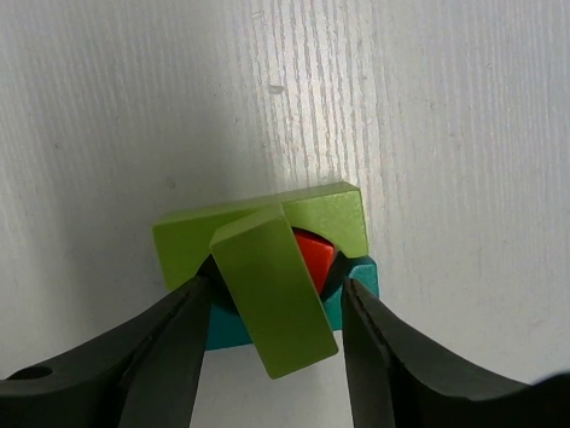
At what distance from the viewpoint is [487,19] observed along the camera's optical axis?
18.8cm

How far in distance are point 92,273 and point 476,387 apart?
16.3cm

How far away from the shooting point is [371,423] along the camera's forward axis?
0.091m

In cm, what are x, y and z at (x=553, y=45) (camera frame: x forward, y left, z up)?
(19.2, -10.9, 6.8)

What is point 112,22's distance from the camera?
0.579 feet

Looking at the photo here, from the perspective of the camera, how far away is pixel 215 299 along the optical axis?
0.172 metres

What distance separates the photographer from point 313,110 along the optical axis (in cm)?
18.8

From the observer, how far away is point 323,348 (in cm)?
15.3

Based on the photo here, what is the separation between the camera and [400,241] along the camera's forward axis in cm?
20.0

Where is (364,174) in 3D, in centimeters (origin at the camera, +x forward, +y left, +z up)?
(19.4, -3.2, 1.6)

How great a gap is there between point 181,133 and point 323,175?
58 millimetres

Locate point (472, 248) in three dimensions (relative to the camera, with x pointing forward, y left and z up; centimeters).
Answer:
(20.3, -8.2, -1.5)

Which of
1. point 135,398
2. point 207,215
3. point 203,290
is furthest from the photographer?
point 207,215

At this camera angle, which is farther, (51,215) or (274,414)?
(274,414)

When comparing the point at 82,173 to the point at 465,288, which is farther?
the point at 465,288

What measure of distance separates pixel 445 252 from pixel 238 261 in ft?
0.329

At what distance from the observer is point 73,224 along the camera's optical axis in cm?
18.7

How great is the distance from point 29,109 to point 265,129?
0.088m

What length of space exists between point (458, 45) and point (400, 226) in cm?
7.6

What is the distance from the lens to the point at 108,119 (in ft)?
0.596

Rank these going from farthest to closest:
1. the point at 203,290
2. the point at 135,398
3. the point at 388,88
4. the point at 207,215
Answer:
the point at 388,88 → the point at 207,215 → the point at 203,290 → the point at 135,398

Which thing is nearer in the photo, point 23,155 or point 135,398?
point 135,398
